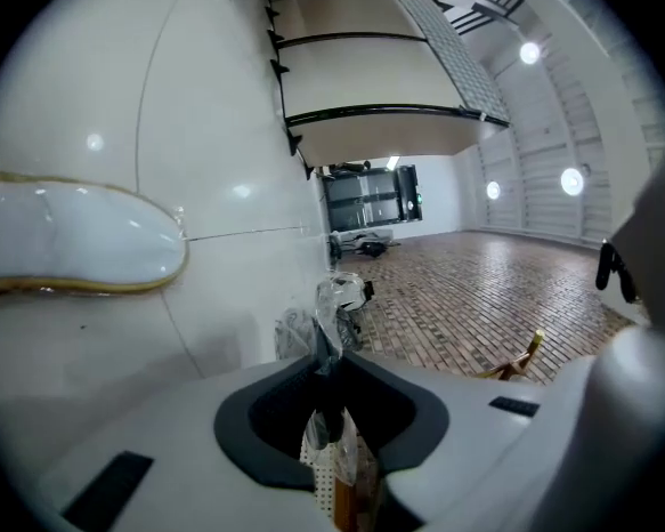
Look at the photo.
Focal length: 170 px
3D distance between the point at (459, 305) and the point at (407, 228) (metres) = 4.5
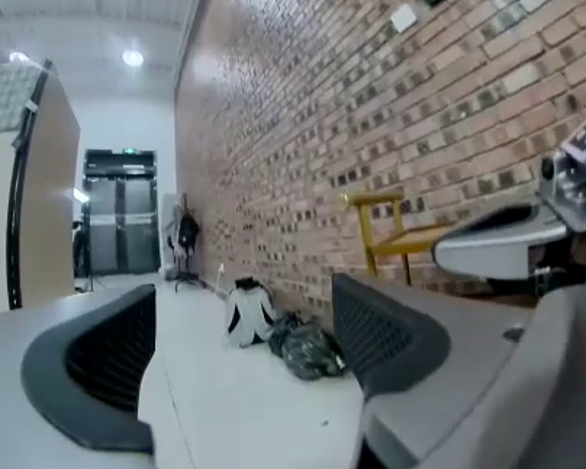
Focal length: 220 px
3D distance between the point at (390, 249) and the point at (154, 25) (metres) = 6.4
